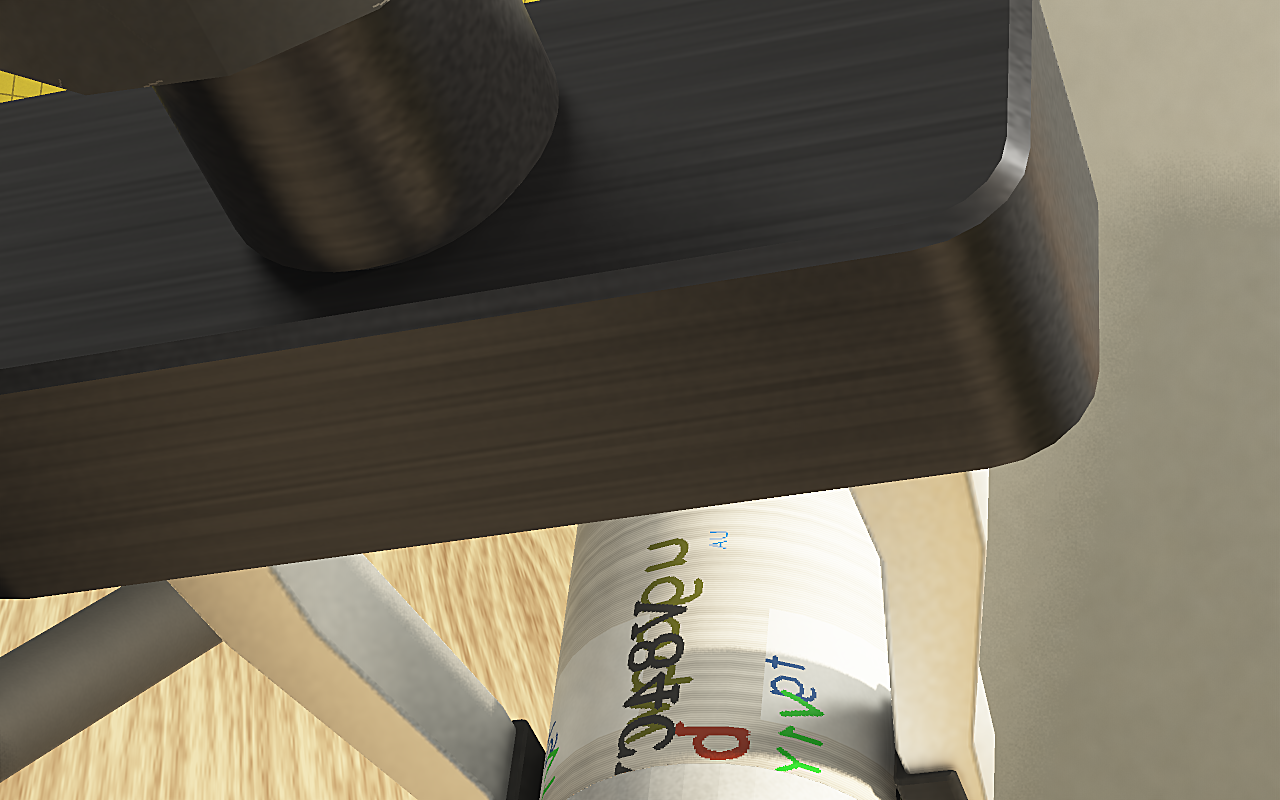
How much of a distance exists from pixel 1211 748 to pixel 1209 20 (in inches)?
24.89

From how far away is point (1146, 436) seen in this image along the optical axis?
8.762 ft

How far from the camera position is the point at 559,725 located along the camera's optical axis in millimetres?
465

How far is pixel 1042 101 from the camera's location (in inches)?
13.95

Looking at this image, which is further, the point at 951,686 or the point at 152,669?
the point at 152,669

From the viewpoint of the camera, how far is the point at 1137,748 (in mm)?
2702

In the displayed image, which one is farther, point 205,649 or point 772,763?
point 205,649

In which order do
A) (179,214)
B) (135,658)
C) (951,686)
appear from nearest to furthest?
(179,214)
(951,686)
(135,658)

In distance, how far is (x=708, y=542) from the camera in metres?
0.467

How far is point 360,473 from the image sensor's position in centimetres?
37.4

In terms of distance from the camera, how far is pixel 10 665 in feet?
2.037

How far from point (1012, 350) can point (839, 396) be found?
21 mm

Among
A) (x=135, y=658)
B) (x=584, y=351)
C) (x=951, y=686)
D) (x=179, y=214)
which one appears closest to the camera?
(x=584, y=351)

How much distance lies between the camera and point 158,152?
388 mm

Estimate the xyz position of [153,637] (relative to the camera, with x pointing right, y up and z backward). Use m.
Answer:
(-0.104, -0.051, -0.648)

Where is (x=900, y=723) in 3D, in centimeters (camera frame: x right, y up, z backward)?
(3.7, -4.6, -43.5)

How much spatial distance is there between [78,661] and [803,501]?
215 mm

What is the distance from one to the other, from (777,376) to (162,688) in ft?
2.035

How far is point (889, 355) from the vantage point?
13.75 inches

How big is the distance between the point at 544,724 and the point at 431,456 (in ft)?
1.999

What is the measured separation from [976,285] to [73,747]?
0.590 meters

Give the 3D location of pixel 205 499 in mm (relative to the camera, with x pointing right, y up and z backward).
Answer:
(-54, -12, -381)
